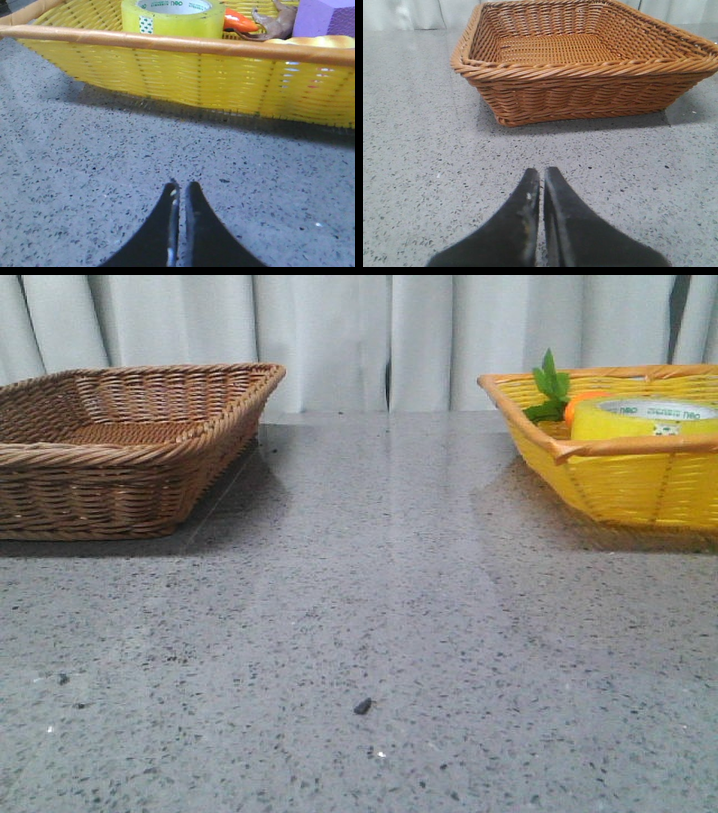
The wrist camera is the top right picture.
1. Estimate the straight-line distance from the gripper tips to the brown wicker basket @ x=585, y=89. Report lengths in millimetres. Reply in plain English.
The brown wicker basket @ x=585, y=89 is located 130 mm from the end effector's fingertips.
